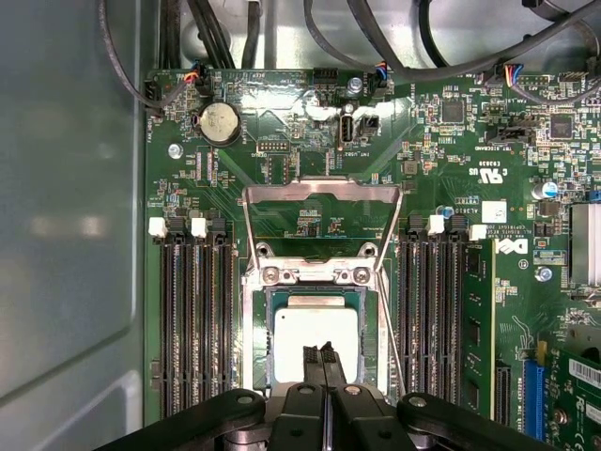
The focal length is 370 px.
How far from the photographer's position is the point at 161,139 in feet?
0.643

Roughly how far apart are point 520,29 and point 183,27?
0.192 m

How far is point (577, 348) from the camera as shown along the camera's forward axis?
0.546 ft

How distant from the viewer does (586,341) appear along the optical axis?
0.163 meters

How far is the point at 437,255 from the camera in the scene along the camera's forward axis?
191 millimetres

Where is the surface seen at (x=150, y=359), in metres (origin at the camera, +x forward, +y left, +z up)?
(0.195, 0.078, -0.067)

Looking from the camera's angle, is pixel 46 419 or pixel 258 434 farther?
pixel 46 419

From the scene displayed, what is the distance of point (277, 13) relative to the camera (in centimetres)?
21.1

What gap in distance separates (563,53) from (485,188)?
9.3 centimetres

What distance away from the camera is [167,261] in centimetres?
19.1

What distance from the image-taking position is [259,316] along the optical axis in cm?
19.3

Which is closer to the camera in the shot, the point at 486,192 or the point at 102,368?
the point at 102,368

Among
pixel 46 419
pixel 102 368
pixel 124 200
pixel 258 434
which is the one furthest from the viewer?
pixel 124 200

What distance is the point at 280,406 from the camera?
0.349ft

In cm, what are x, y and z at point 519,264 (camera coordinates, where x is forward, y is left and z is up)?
(19.6, -11.7, -1.7)

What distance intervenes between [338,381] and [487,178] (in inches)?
5.35

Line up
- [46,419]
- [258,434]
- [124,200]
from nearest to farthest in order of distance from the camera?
[258,434] < [46,419] < [124,200]

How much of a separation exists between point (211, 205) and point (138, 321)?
0.071 m

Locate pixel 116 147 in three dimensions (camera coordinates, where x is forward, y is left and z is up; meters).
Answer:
(0.172, 0.084, 0.039)

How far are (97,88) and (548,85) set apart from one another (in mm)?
222

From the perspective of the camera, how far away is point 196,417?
0.094 meters

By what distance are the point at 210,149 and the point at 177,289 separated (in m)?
0.075

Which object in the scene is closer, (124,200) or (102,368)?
(102,368)
